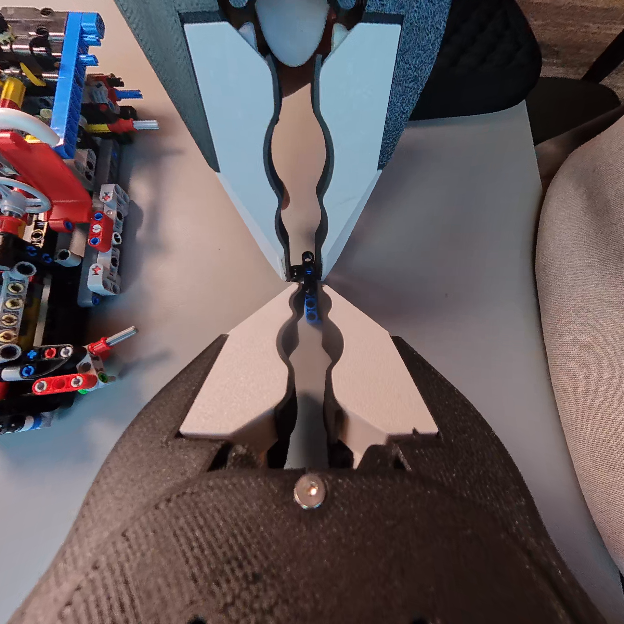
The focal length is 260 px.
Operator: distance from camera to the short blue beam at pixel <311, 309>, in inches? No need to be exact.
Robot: Approximately 6in
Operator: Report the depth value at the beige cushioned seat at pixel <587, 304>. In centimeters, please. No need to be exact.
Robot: Approximately 14cm
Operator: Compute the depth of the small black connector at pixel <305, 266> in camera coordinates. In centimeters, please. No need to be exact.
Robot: Approximately 15cm
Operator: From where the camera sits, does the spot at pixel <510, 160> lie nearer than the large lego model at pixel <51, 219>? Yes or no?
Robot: No
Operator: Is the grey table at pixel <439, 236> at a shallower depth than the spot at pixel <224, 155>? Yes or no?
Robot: No
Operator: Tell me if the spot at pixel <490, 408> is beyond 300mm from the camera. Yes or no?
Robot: No
